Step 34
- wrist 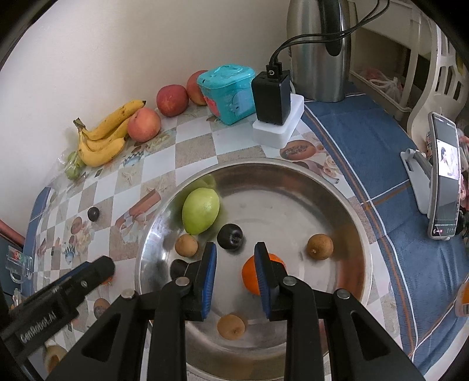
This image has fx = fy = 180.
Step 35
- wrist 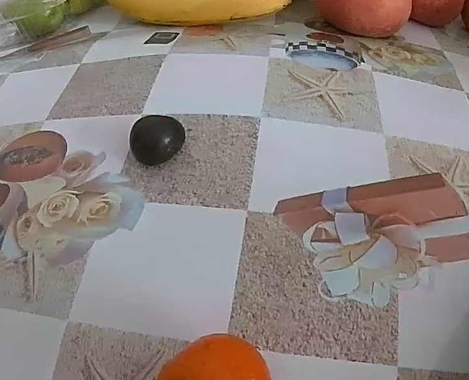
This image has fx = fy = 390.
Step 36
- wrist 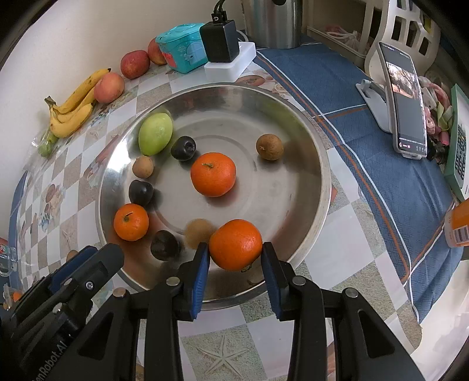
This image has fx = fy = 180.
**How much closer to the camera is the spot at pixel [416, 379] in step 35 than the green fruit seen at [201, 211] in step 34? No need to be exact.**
60 millimetres

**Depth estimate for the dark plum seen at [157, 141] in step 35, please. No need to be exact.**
approximately 182 millimetres

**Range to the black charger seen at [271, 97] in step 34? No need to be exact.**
approximately 183 millimetres

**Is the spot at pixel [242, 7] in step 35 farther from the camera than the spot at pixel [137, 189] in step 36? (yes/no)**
yes

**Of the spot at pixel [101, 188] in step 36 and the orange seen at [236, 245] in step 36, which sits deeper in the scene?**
the spot at pixel [101, 188] in step 36

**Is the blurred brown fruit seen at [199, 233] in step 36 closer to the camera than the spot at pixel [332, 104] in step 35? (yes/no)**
yes

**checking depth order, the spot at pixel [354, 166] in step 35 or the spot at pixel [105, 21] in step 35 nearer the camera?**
the spot at pixel [354, 166] in step 35

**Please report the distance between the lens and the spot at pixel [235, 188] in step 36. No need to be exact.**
approximately 169 millimetres

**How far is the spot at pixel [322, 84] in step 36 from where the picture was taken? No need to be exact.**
approximately 206 millimetres

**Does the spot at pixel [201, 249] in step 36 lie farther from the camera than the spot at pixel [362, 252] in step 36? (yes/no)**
no

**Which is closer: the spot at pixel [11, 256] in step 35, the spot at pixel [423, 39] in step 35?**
the spot at pixel [11, 256] in step 35

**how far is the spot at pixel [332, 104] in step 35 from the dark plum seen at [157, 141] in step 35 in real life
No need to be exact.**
approximately 100 millimetres

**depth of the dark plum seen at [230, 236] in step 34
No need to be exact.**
approximately 173 millimetres

